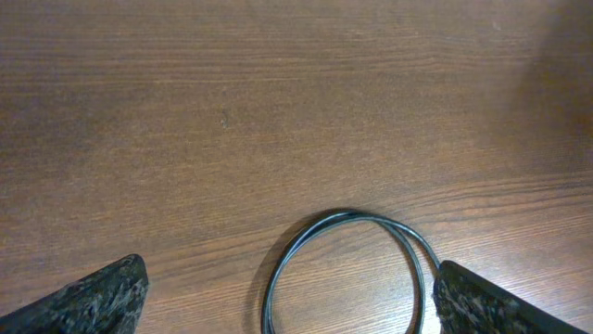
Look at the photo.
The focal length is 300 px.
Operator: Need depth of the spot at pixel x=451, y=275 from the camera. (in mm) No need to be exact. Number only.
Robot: 88
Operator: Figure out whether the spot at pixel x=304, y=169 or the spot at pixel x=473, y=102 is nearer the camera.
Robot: spot at pixel x=304, y=169
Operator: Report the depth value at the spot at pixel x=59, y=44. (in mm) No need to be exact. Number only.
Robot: 253
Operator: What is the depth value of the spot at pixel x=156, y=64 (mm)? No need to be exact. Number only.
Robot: 267
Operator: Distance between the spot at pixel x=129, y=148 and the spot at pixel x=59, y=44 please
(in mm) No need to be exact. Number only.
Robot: 109
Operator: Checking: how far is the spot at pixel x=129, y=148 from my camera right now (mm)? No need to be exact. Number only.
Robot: 248
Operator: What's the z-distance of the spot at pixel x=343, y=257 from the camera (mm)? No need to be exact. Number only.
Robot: 268
